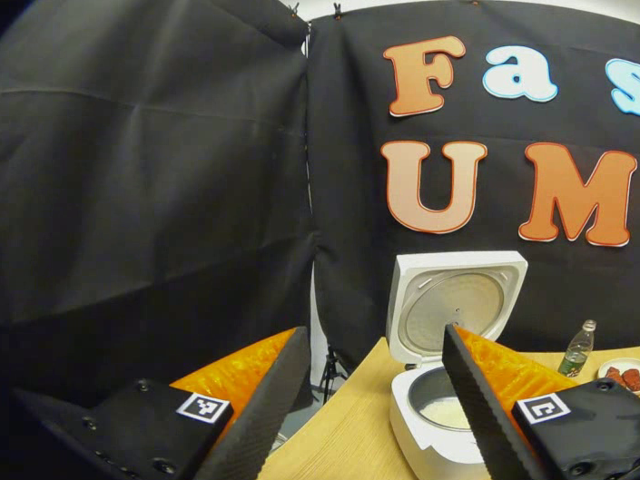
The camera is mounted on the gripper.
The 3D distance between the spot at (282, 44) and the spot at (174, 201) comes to 78cm.
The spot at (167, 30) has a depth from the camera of 46cm.
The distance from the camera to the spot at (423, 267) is 39cm.
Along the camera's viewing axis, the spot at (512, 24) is 53cm out.
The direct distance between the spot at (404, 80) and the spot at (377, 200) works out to 49cm.
